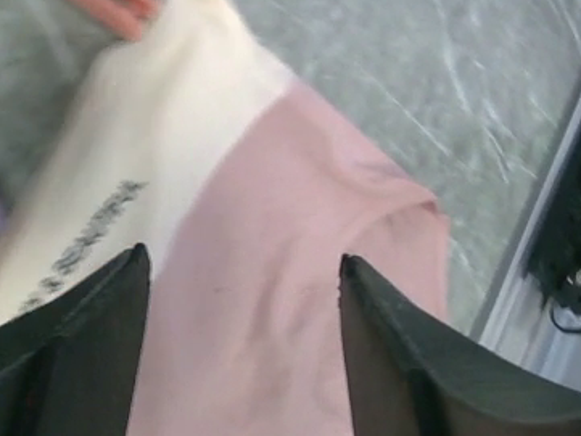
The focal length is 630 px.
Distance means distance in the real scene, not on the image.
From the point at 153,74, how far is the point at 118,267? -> 6.6in
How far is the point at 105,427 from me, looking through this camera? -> 4.4in
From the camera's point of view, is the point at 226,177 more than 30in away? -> no
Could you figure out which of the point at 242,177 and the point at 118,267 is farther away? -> the point at 242,177
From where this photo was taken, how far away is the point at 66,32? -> 10.1in
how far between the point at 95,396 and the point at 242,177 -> 8.0in
